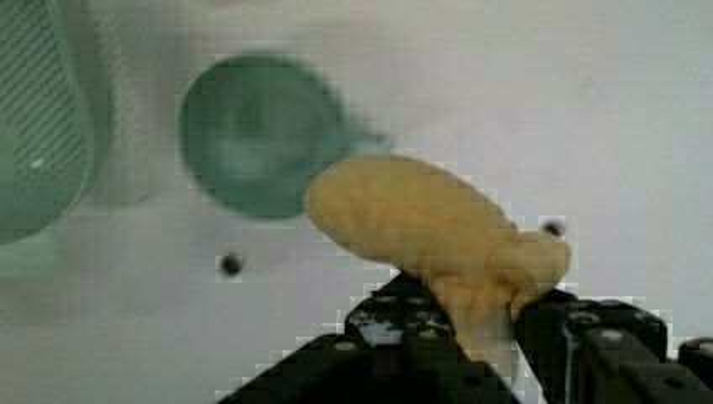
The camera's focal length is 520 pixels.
Tell me how far into the scene the spot at pixel x=601, y=229 sits, measured from the camera.
a) 616 mm b) 423 mm

b

camera to the spot at pixel x=688, y=132 distance pls
a) 206 mm b) 100 mm c) 424 mm

c

I'm trying to tell which is farther from the camera, the spot at pixel x=654, y=88 or the spot at pixel x=406, y=349.
a) the spot at pixel x=654, y=88 b) the spot at pixel x=406, y=349

a

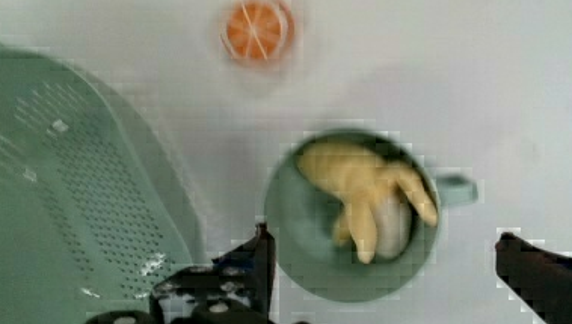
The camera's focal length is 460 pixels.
Tell me how far into the scene the spot at pixel x=64, y=151 sits, measured from the camera.
a) 374 mm b) 545 mm c) 794 mm d) 1158 mm

a

camera to the spot at pixel x=483, y=5 distance pls
a) 718 mm b) 384 mm

b

